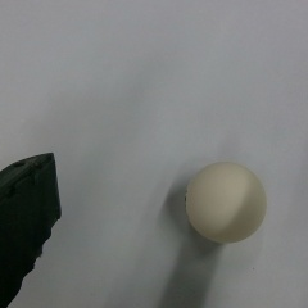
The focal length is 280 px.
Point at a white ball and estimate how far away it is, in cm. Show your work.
Pixel: (227, 200)
Edges: (185, 202), (266, 202)
Span in the image = 266 - 185 = 81 px
True span ≈ 3.8 cm
Depth = focal length · true span / span in the image = 280 · 3.8 / 81 = 13.1 cm
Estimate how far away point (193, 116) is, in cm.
17.9
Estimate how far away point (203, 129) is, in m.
0.176
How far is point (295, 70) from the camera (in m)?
0.198
